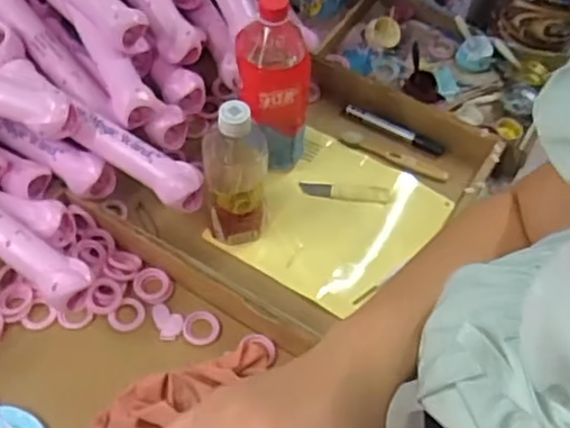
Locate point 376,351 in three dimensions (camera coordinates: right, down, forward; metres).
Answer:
(0.046, 0.068, 0.346)

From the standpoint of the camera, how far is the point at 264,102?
72.4cm

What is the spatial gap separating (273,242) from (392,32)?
0.36 m

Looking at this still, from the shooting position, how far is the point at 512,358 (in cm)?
24.4

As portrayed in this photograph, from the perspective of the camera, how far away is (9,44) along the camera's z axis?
745 mm

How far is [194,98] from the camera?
796 mm

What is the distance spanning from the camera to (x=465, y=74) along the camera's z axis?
0.94 meters

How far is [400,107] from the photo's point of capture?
2.834 feet

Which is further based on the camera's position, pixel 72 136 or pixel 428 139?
pixel 428 139

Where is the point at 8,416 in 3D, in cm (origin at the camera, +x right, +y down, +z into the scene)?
(-26.1, 19.0, 64.0)

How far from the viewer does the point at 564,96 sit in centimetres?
28.5

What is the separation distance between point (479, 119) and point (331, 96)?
0.19m

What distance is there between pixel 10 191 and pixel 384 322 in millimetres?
487

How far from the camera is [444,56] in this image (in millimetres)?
964

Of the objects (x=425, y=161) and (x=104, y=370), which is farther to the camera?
(x=425, y=161)

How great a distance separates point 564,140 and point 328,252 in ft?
1.59

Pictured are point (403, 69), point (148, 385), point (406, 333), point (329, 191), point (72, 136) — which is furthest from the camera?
point (403, 69)

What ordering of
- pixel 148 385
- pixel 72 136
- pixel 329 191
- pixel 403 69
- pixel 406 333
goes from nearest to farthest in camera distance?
pixel 406 333 < pixel 148 385 < pixel 72 136 < pixel 329 191 < pixel 403 69

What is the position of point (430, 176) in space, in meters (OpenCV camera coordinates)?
(0.173, -0.044, 0.831)

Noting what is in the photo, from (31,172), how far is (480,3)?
23.77 inches

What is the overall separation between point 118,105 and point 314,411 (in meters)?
0.52

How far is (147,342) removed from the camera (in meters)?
0.70

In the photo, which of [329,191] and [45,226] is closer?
[45,226]
